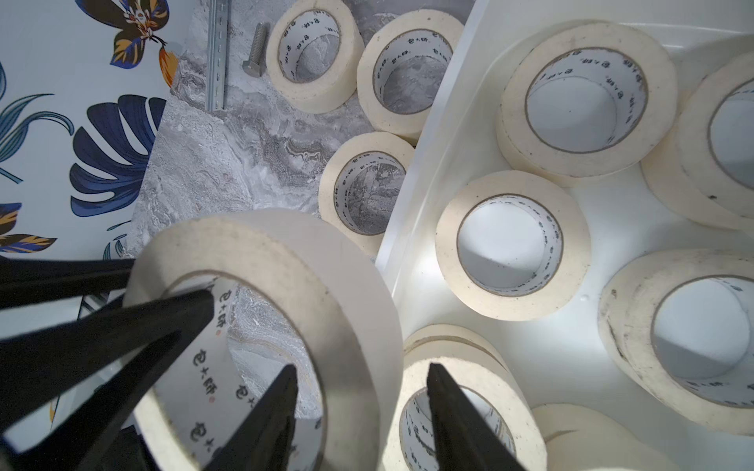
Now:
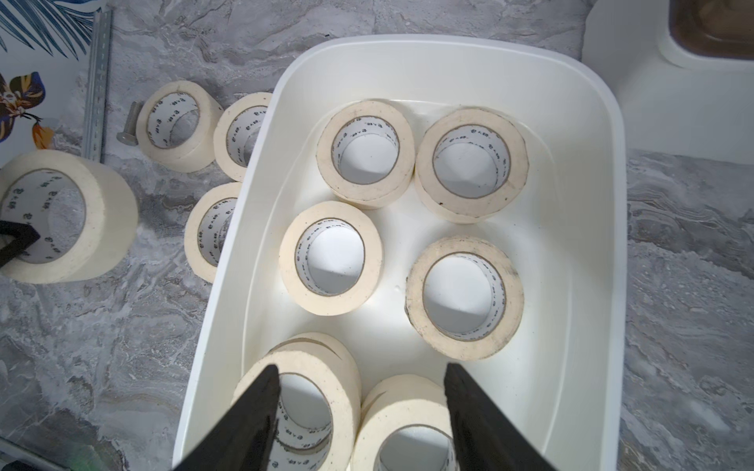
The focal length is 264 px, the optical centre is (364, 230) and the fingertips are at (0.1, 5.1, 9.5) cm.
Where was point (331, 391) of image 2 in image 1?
[518, 423]
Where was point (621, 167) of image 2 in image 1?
out of view
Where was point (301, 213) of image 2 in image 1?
[471, 183]
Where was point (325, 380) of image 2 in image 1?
[511, 408]
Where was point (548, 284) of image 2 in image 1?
out of view
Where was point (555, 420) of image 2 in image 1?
out of view
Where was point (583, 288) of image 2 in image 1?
out of view
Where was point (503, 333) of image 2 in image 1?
out of view
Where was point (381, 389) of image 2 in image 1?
[561, 425]
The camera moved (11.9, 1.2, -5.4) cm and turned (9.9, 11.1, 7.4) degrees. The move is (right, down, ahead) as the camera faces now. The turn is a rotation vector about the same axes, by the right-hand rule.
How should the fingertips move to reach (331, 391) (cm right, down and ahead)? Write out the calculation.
Same point in image 1: (518, 423)
Lens distortion: small
With the camera's turn undone = (518, 423) rotated by (-9.9, -11.1, -7.4) degrees = (498, 457)
Shift in x = 498 - 331 = 167 px
Pixels from centre = 498 - 364 = 134 px
Depth = (focal length · move right - pixels from centre · move ahead) / shift = (264 · 11.9 - 134 · (-5.4)) / 167 = (3141.6 - (-723.6)) / 167 = 3865.2 / 167 = 23.1 cm
Right of the camera ≈ -2.9 cm
Down from the camera ≈ 13.1 cm
Offset = (right, down, depth) - fingertips = (-2.9, 13.1, 23.1) - (0.1, 5.1, 9.5) = (-3.0, 8.0, 13.6) cm
Between the fingers? no
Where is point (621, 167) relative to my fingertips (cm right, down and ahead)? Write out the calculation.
Same point in image 1: out of view, so can't triangulate
Depth ≈ 21.7 cm
Right of the camera ≈ 21.1 cm
Down from the camera ≈ -4.8 cm
Offset = (right, down, depth) - fingertips = (21.1, -4.8, 21.7) - (0.1, 5.1, 9.5) = (21.0, -9.9, 12.2) cm
Between the fingers? no
